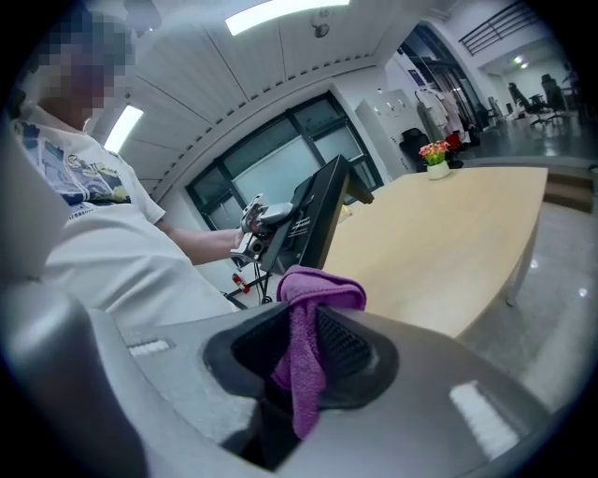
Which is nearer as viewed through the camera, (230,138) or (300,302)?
(300,302)

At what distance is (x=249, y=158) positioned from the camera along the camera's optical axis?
2.398m

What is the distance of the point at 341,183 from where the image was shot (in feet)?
0.610

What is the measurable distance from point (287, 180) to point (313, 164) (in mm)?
561

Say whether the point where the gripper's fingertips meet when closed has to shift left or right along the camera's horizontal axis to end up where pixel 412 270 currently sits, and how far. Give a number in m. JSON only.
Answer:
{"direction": "right", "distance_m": 0.261}

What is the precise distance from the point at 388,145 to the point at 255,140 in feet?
7.506

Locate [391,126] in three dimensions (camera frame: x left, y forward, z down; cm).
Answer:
(-128.6, 156.3, -161.8)

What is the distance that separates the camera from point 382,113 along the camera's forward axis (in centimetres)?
151.3

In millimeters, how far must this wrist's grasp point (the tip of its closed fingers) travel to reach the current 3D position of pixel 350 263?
376

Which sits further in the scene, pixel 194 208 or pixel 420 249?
pixel 194 208

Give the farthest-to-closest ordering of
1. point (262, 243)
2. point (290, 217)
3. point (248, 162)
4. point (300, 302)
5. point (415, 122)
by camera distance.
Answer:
1. point (248, 162)
2. point (415, 122)
3. point (262, 243)
4. point (290, 217)
5. point (300, 302)

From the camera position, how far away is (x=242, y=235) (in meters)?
0.308

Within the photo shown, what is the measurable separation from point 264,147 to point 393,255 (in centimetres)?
280.8

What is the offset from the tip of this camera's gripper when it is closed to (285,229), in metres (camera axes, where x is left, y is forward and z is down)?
(0.022, 0.115, -0.066)

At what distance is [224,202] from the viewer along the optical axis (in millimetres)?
2555

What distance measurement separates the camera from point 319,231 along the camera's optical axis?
0.165 meters

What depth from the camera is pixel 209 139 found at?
188.0cm

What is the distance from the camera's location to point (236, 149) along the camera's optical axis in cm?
233.4

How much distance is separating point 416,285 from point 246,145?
308.2cm

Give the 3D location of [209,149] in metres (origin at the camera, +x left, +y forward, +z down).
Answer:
(1.616, 1.961, -1.506)

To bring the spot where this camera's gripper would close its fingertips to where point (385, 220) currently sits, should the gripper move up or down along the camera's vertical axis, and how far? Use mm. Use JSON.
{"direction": "up", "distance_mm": 123}

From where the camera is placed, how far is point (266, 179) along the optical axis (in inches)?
97.68

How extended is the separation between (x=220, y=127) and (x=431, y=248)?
2.962m

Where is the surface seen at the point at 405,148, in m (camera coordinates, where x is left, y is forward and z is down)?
(-1.488, 1.610, -1.288)

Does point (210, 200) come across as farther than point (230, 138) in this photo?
Yes

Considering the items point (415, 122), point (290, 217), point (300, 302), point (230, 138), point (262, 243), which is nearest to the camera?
point (300, 302)

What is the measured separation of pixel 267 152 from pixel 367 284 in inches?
109.81
